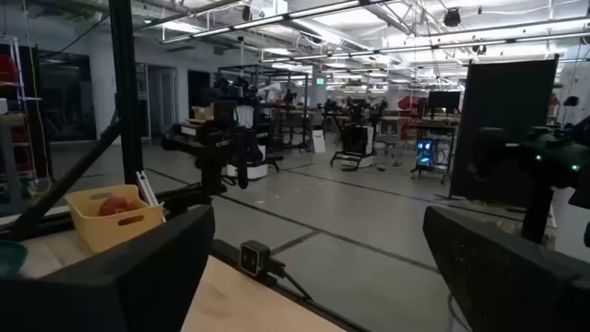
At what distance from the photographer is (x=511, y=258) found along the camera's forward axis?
0.069 m

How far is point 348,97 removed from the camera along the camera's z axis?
5276 mm

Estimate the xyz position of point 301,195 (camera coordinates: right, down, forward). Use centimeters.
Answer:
(6.4, 33.9, 385.8)

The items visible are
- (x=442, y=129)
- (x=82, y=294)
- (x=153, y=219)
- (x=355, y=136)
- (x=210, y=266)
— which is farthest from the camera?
(x=355, y=136)

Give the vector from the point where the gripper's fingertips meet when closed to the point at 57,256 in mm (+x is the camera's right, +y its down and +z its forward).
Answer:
(-447, 142, 429)

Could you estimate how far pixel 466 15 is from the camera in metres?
4.544

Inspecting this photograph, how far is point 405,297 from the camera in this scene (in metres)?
1.899

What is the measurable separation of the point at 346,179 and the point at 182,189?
3.923 metres

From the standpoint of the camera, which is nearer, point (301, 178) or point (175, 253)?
point (175, 253)

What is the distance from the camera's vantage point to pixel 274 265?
1.581ft

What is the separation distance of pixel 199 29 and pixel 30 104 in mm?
2634

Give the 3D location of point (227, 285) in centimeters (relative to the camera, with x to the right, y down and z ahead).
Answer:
(-11.2, 18.7, 47.7)

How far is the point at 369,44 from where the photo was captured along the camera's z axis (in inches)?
199.34

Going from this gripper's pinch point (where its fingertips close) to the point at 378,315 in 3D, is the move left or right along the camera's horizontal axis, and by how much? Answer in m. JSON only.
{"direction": "right", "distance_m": 0.460}

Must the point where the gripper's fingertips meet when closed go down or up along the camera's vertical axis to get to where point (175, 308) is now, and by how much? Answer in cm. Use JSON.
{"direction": "down", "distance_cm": 1.9}

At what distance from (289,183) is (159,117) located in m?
2.906

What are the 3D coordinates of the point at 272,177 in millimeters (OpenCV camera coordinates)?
(-380, 136, 4642)

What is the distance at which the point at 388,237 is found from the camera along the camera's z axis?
2.708 metres

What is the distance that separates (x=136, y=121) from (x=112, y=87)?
571.2 centimetres

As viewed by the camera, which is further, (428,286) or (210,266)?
(428,286)

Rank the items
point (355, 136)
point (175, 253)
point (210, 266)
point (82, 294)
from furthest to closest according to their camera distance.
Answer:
point (355, 136), point (210, 266), point (175, 253), point (82, 294)

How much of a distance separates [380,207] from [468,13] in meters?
3.451

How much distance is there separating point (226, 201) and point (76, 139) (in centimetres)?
356.4

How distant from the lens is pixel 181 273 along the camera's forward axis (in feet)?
0.270

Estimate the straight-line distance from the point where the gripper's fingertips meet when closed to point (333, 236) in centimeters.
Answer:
270.7

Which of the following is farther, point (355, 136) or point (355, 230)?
point (355, 136)

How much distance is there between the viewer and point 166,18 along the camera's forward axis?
4.750m
